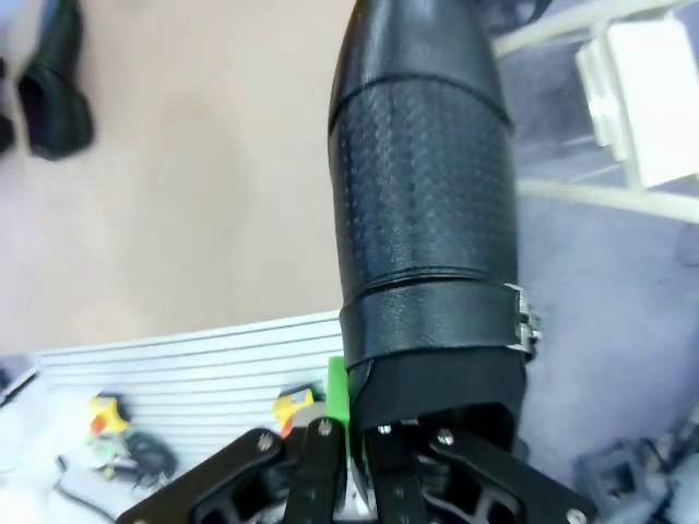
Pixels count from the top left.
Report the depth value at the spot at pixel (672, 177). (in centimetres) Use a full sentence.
From the viewpoint of this photo, the spot at pixel (672, 177) is 55.6 cm away.

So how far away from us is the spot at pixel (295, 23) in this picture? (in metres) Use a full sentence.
The z-distance from the camera to the spot at pixel (295, 23) is 0.370 m.

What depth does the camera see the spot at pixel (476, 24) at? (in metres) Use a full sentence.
The camera is separated from the spot at pixel (476, 24) by 0.122 m.

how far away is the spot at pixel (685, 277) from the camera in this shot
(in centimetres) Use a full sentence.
The camera is separated from the spot at pixel (685, 277) by 126.0 cm.

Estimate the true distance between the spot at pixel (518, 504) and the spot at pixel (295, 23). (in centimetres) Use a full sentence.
The estimated distance from the spot at pixel (295, 23) to the spot at pixel (518, 504) is 44.6 cm.

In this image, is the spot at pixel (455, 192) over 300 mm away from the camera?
No

